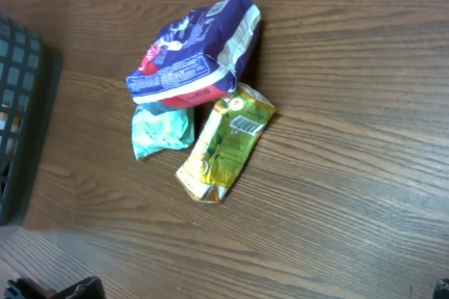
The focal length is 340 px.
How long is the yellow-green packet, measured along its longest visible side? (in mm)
134 mm.
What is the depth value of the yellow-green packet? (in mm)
351 mm.
